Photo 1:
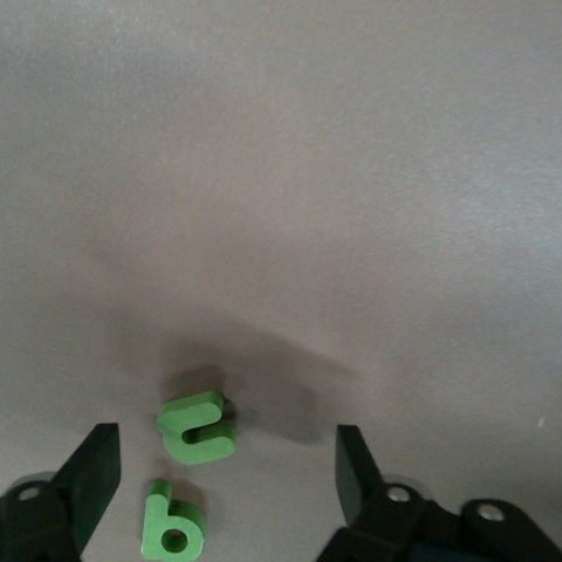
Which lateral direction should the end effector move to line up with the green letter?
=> Left
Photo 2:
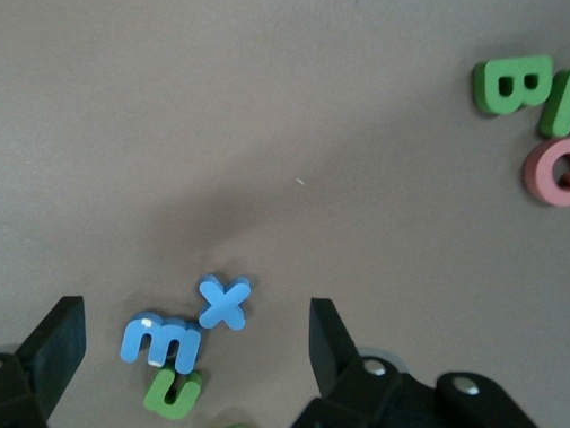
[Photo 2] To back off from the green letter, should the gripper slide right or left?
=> Left
